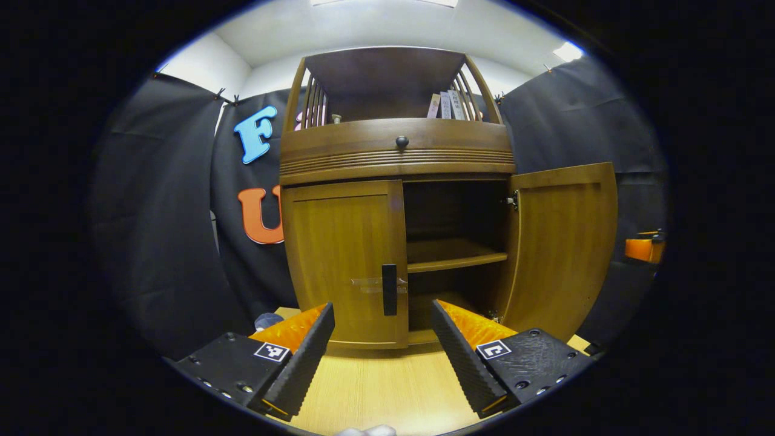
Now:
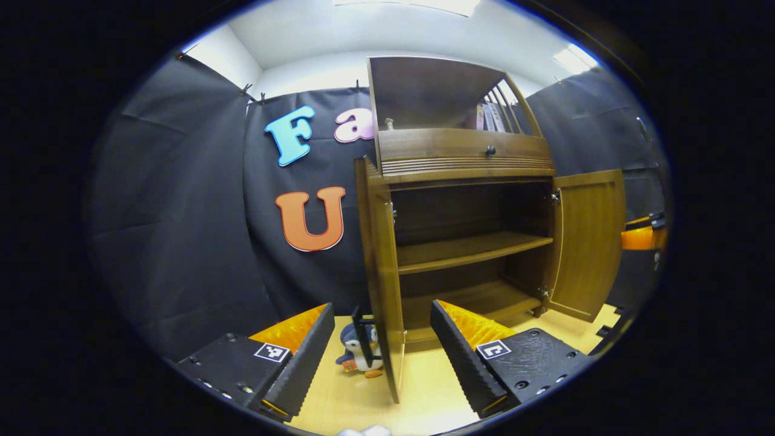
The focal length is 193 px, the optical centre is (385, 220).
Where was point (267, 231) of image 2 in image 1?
[231, 223]
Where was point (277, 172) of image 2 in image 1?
[241, 170]
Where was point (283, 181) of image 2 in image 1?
[246, 178]
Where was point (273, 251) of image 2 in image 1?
[235, 242]
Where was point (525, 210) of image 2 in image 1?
[481, 214]
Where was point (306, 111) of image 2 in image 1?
[269, 111]
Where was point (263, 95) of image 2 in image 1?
[236, 97]
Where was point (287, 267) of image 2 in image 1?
[246, 258]
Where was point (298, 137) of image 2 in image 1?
[260, 136]
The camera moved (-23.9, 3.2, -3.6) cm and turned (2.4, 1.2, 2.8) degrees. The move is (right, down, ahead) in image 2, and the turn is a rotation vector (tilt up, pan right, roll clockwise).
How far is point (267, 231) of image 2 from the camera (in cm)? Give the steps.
Match in image 1: (231, 223)
Lens distortion: too large to triangulate
Depth ≈ 73.8 cm
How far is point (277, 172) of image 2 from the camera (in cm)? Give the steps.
Match in image 1: (241, 170)
Lens distortion: too large to triangulate
Depth ≈ 75.2 cm
